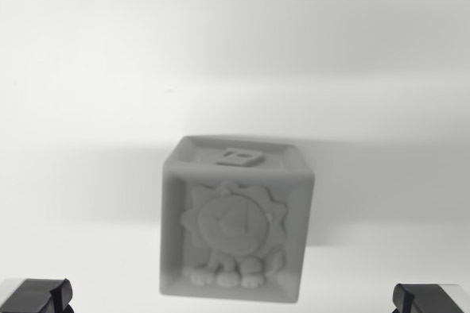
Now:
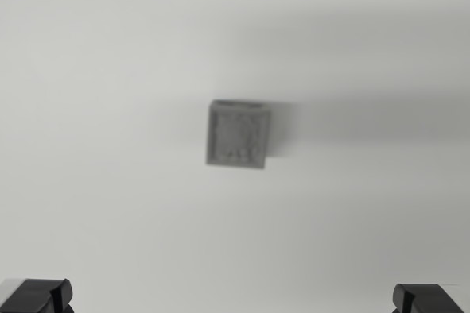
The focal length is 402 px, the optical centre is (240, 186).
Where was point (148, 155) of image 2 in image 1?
[56, 244]
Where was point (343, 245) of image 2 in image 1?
out of view
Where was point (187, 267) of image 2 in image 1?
out of view
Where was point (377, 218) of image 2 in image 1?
out of view
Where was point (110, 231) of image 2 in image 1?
out of view
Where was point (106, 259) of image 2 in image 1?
out of view
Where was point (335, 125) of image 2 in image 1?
[439, 185]
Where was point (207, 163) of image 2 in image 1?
[165, 292]
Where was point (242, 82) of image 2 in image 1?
[244, 99]
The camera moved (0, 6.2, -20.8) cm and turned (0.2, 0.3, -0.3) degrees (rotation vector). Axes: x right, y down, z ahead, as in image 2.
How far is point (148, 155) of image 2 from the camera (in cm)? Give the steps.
In image 1: (56, 244)
Lens distortion: small
With the camera's turn undone = (56, 244) rotated by (-0.2, -0.3, 0.3) degrees = (53, 245)
Shift in x = 53 − 148 = -95 px
Pixels from centre = 53 − 240 = -187 px
Depth = (focal length × move right − pixels from centre × move ahead) / shift = (402 × 0 − (-187) × (-20.8)) / (-95) = (0 − 3889.6) / (-95) = -3889.6 / (-95) = 40.9 cm
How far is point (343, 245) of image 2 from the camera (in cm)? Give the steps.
In image 1: out of view, so can't triangulate
Depth by eye ≈ 44.3 cm
